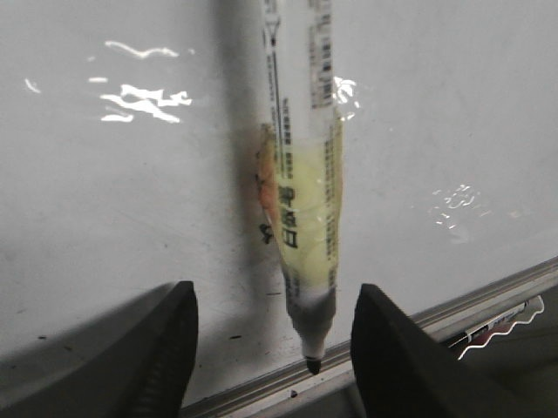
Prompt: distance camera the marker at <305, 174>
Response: 10.4 cm

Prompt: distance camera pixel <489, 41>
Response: 16.2 cm

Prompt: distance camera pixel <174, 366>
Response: 8.8 cm

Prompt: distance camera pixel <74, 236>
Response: 9.5 cm

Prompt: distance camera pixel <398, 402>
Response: 8.3 cm

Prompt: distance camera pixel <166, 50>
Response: 9.4 cm

